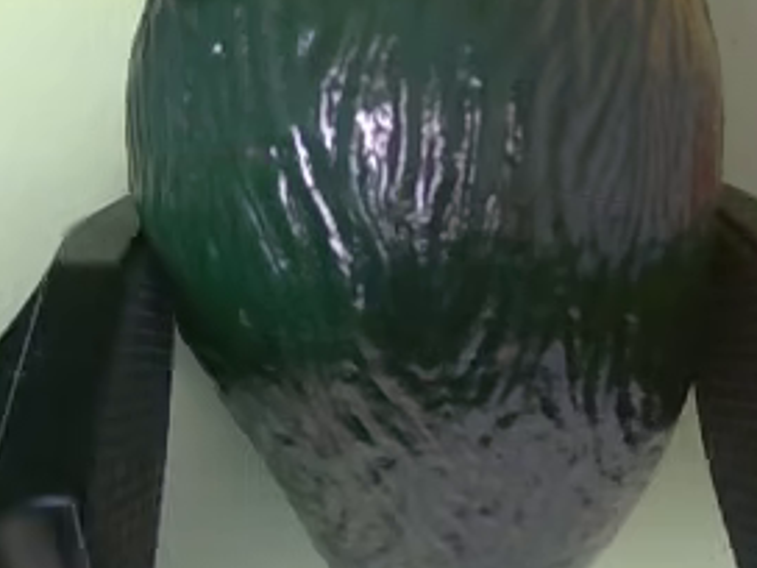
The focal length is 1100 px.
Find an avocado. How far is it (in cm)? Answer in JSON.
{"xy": [424, 118], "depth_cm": 10.1}
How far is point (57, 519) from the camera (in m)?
0.09
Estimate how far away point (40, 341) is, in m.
0.10
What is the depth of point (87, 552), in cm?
9.0
